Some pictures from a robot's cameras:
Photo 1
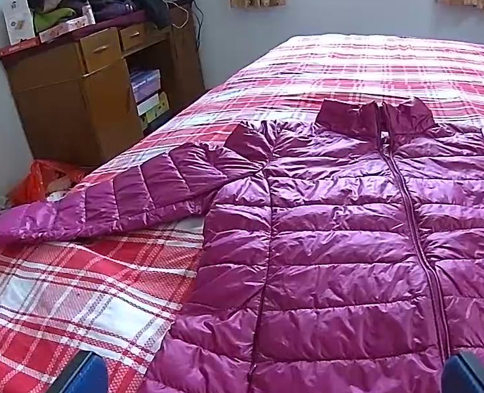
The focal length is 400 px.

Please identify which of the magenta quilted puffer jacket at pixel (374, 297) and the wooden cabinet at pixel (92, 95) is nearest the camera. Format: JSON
{"estimate": "magenta quilted puffer jacket"}
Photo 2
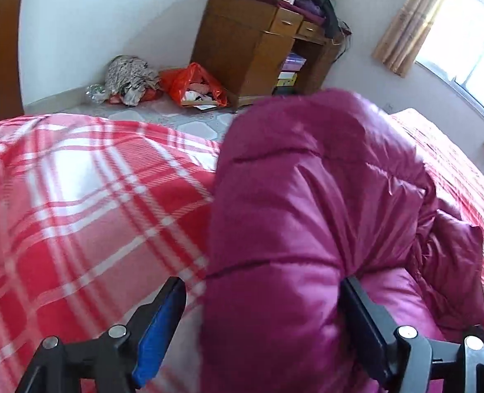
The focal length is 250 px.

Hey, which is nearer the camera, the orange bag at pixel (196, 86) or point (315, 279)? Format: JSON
{"estimate": "point (315, 279)"}
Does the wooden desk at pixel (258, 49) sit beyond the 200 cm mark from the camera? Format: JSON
{"estimate": false}
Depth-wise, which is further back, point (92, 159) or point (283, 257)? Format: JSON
{"estimate": "point (92, 159)"}
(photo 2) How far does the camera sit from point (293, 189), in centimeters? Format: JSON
{"estimate_cm": 10.5}
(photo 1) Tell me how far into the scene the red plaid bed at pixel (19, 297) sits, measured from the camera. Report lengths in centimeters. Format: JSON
{"estimate_cm": 36.8}
